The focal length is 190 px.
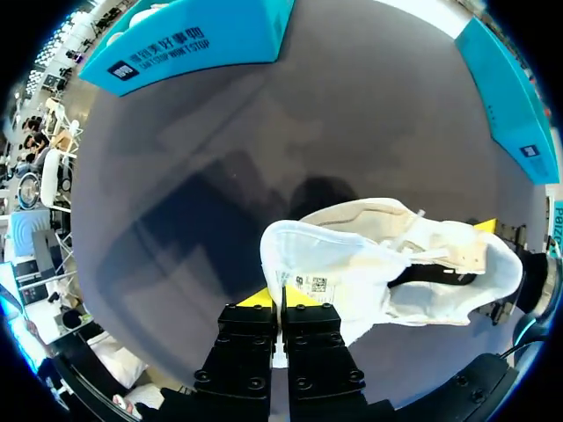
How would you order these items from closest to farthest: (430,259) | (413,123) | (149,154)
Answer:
(430,259) < (413,123) < (149,154)

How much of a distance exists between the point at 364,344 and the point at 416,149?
268 mm

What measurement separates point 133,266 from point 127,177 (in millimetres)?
154

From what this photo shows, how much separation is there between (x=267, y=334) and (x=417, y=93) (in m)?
0.32

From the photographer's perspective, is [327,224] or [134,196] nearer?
[327,224]

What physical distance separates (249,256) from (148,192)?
18.0 cm

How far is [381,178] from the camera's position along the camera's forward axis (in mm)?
184

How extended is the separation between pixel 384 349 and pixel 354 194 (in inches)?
9.24

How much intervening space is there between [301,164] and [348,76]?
0.14m

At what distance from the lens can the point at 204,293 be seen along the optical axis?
0.719ft

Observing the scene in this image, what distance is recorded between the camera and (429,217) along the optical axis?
0.18 meters

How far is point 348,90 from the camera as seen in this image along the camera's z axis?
0.18m

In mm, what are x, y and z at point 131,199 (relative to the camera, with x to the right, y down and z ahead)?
(-241, -27, 231)

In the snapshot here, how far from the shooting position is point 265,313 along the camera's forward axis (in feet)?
0.28

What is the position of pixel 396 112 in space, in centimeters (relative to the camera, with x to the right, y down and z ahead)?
(14.7, -13.1, 17.5)

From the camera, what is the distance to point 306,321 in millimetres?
75

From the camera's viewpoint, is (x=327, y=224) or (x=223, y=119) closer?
(x=327, y=224)

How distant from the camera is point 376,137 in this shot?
18.2cm

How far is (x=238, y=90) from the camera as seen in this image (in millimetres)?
199

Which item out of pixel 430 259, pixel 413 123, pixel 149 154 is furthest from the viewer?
pixel 149 154

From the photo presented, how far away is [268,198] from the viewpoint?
0.660ft

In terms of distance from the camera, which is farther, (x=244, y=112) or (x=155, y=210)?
(x=155, y=210)

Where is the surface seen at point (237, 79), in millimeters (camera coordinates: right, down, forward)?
(-57, -184, 198)
